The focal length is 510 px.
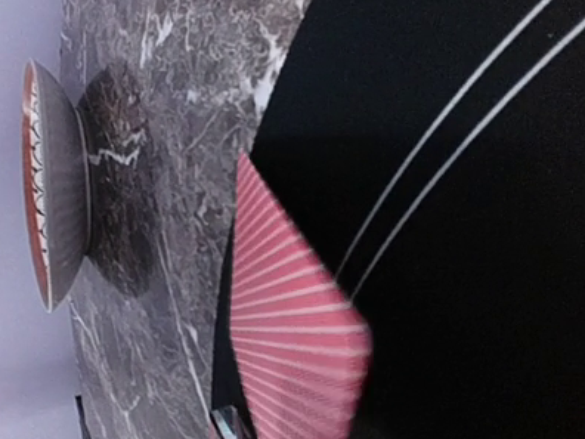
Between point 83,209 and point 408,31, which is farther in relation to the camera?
point 83,209

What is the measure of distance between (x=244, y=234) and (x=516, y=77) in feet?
0.275

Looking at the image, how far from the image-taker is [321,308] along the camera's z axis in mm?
75

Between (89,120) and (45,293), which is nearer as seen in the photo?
(89,120)

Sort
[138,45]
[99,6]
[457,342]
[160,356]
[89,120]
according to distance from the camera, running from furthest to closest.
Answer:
[89,120] > [99,6] > [160,356] > [138,45] > [457,342]

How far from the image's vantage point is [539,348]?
71 mm

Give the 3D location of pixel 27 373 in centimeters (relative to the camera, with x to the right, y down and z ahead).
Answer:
(-33.8, 19.8, 56.6)

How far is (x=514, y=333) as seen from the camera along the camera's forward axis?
0.075 m

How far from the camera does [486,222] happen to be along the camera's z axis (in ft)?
0.255

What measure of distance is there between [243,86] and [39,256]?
37.9 centimetres

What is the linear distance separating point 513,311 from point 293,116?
0.069m

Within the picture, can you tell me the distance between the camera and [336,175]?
109mm

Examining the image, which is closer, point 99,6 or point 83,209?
point 99,6

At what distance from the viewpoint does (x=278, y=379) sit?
0.098 meters

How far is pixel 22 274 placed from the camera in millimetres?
526

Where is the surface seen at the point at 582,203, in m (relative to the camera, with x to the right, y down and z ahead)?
(0.041, -0.002, 0.063)

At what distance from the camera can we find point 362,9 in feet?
0.311

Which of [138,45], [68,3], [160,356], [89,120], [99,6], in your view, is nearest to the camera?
[138,45]

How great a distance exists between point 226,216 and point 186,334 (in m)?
0.071

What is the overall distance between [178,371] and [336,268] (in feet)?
0.462

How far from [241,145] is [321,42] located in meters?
0.050

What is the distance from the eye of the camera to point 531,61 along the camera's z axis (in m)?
0.067

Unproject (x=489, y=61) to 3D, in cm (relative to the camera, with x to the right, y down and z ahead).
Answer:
(3.1, -2.5, 7.3)
